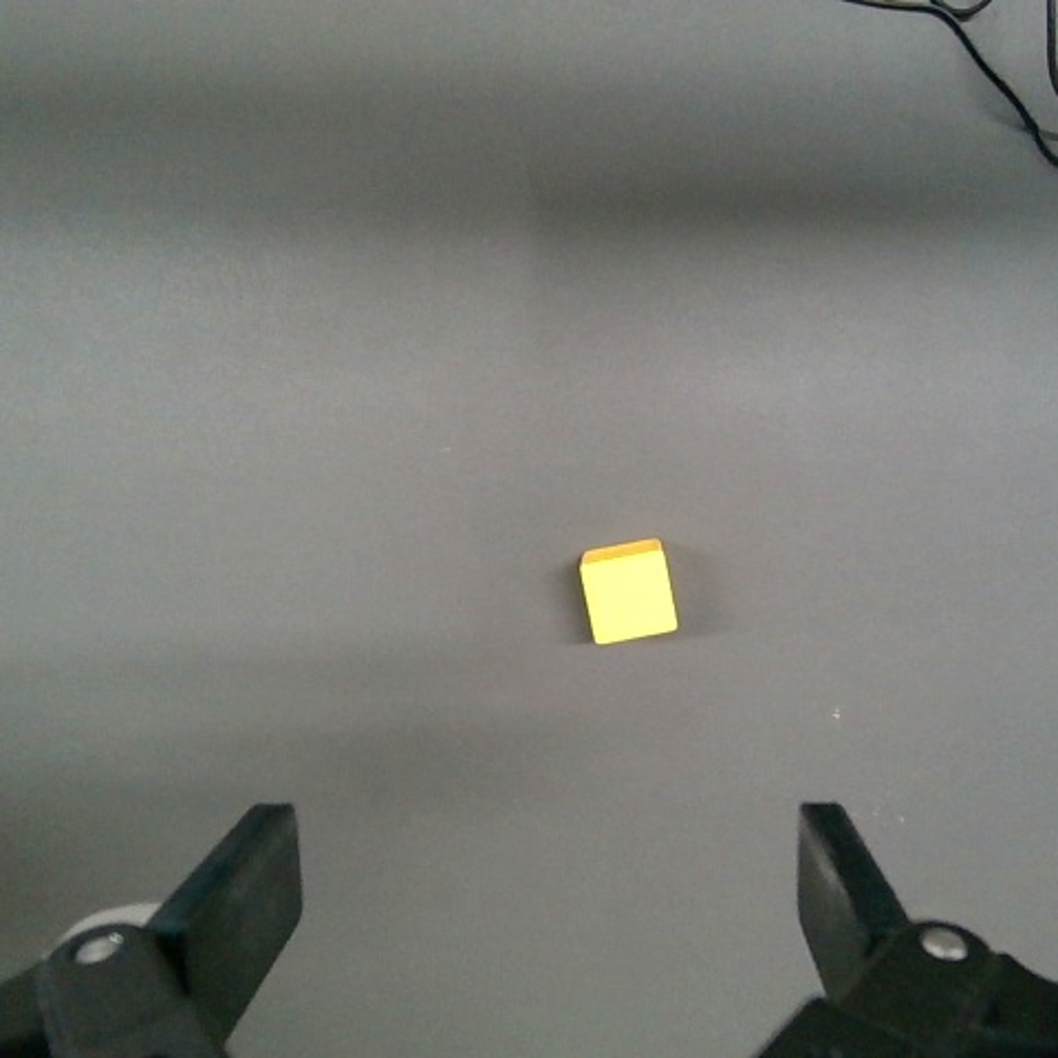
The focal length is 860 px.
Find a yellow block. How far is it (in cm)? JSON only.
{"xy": [629, 594], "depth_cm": 51.1}
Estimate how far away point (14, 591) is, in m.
0.572
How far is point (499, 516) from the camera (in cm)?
55.7
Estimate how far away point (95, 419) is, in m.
0.556
